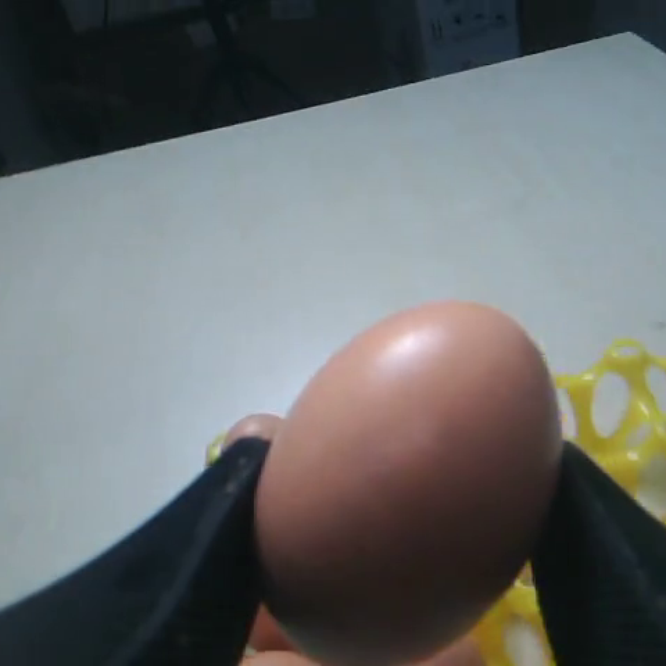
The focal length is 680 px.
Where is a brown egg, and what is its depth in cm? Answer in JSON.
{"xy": [410, 472], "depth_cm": 9.1}
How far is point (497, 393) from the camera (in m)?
0.097
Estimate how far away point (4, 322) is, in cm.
48.7
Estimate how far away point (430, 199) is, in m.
0.531
